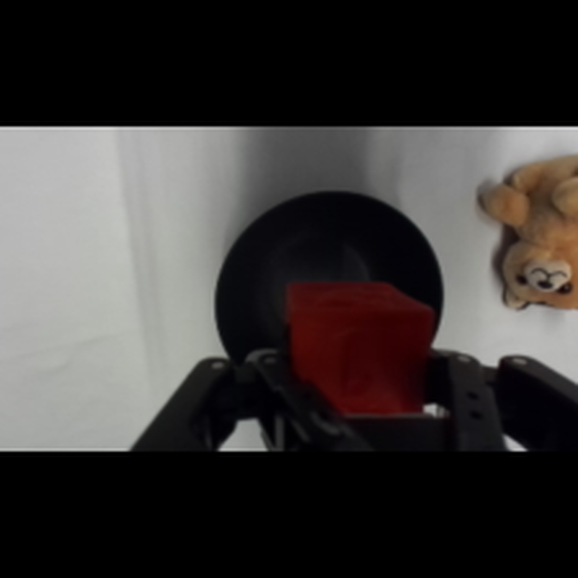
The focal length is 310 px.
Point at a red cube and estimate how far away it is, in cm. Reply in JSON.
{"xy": [357, 347], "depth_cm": 11.8}
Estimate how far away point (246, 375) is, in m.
0.113
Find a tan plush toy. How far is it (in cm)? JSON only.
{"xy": [540, 233], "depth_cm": 24.7}
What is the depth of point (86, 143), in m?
0.263
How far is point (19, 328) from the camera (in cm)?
30.1
